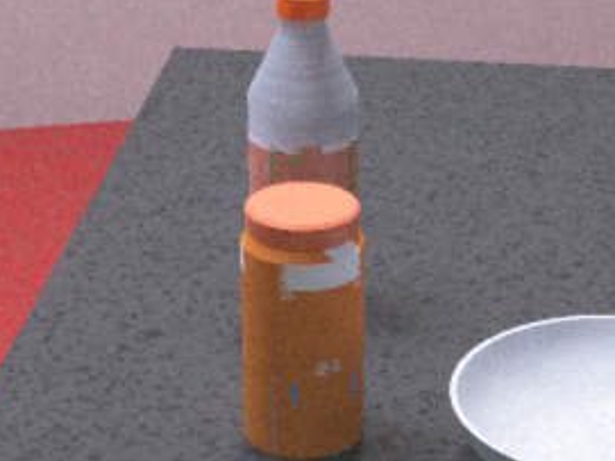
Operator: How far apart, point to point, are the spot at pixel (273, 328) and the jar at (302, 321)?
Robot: approximately 1.6 centimetres
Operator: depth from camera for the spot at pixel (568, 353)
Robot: approximately 111.7 centimetres
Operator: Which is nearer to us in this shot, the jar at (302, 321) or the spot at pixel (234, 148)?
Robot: the jar at (302, 321)
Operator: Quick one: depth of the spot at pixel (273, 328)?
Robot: approximately 103.6 centimetres
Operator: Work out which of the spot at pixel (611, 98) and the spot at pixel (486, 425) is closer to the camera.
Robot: the spot at pixel (486, 425)
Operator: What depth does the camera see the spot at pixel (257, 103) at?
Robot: approximately 115.7 centimetres
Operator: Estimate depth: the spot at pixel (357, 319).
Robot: approximately 104.8 centimetres
